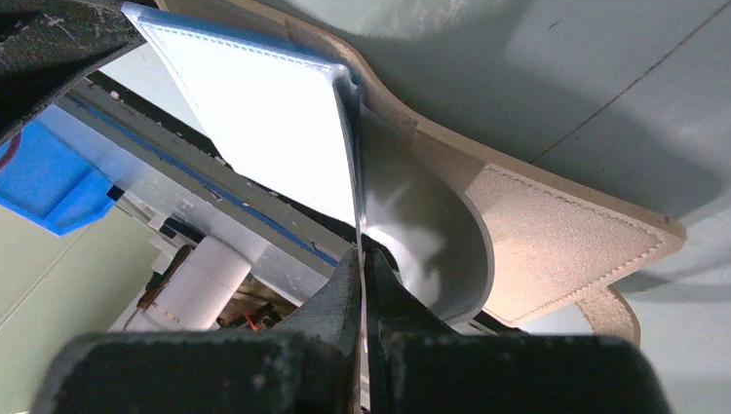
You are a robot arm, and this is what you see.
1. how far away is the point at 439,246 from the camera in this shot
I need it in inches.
~6in
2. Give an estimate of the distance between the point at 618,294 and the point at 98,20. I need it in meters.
~0.17m
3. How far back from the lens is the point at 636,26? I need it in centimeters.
~6cm
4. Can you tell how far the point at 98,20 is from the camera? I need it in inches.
~5in
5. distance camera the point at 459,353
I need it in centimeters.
~3cm
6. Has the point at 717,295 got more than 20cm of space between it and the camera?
no
